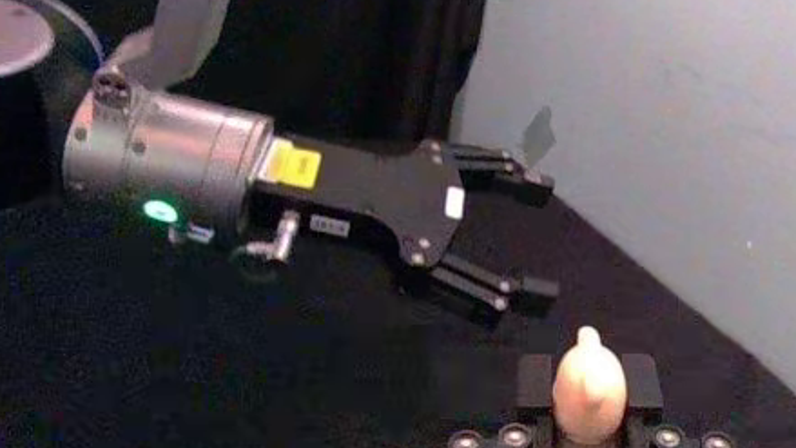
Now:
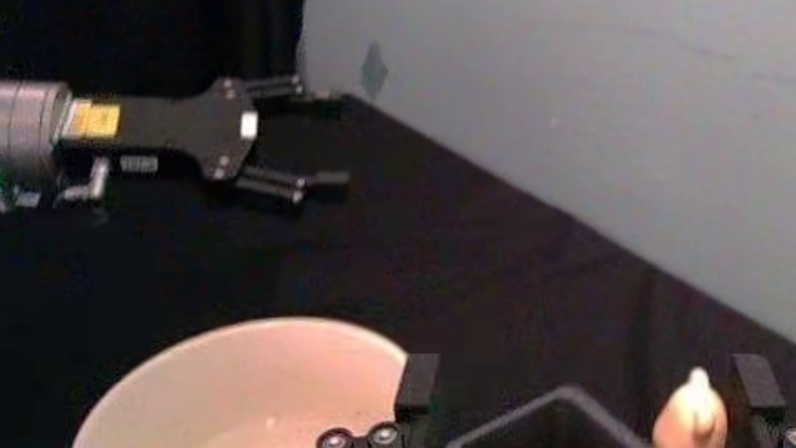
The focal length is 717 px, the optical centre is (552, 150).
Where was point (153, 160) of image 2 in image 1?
[344, 225]
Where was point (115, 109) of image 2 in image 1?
[315, 157]
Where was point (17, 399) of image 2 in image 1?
out of view
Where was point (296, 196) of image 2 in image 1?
[499, 303]
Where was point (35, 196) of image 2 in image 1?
[207, 234]
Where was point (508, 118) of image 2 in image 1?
[691, 225]
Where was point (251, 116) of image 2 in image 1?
[457, 192]
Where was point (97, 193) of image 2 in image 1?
[281, 254]
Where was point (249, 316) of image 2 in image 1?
[395, 413]
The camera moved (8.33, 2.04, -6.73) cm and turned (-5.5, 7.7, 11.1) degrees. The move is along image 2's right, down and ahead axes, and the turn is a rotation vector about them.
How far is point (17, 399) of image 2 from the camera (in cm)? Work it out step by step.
In image 1: out of view, so can't triangulate
Depth ~ 38.1 cm
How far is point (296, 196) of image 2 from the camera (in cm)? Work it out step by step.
In image 1: (499, 303)
Lens distortion: small
Without the rotation = (499, 303) rotated by (5.5, -7.7, -11.1) degrees = (427, 251)
Disparity in x = 427 - 296 = 131 px
Pixels from centre = 427 - 552 = -125 px
Depth = (focal length * move right - pixels from centre * move ahead) / disparity = (717 * 8.33 - (-125) * (-6.73)) / 131 = (5972.61 - 841.25) / 131 = 5131.36 / 131 = 39.2 cm
